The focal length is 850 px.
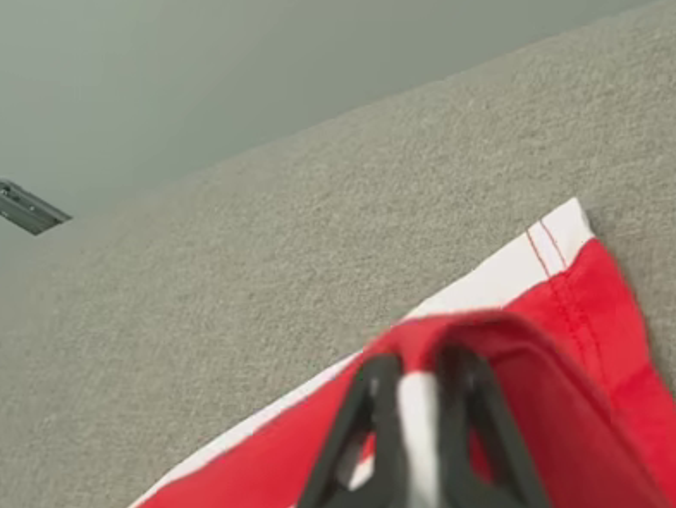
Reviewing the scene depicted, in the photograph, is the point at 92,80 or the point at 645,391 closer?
the point at 645,391

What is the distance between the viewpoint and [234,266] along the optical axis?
0.347 meters

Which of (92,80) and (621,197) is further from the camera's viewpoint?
(92,80)

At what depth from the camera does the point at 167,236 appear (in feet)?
1.339

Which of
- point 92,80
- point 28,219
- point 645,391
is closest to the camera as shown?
point 645,391

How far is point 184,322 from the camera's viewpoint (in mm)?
351

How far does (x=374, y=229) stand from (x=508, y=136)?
0.056 metres

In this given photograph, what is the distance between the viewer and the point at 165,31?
30.99 inches

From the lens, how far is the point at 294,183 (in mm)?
351

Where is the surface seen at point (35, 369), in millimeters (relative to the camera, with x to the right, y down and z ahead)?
(-151, 58, 431)

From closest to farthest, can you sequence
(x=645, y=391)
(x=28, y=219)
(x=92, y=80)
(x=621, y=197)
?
(x=645, y=391), (x=621, y=197), (x=92, y=80), (x=28, y=219)

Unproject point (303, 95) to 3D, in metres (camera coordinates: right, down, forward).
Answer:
(-0.031, -0.148, 0.809)

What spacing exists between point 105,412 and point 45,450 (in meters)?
0.044

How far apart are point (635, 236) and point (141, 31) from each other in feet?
2.161

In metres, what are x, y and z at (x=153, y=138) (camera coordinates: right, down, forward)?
(-0.199, -0.125, 0.944)

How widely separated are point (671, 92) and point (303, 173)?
158 mm

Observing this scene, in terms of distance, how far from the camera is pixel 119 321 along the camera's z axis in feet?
1.288

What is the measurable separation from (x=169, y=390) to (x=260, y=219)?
0.079 meters

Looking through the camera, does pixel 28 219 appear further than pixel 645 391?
Yes

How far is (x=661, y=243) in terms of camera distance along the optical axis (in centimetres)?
21.1

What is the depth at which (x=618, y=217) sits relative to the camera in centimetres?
22.5

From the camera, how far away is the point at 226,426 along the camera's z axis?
0.291 metres

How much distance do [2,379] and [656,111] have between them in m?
0.360
